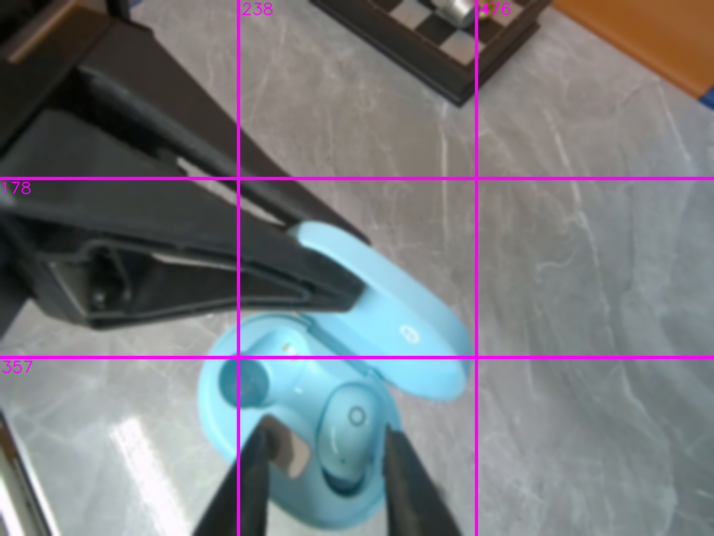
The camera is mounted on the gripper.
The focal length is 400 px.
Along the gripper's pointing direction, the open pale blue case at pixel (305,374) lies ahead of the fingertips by 1.9 cm.
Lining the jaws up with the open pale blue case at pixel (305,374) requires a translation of 0.7 cm left and 0.6 cm up.
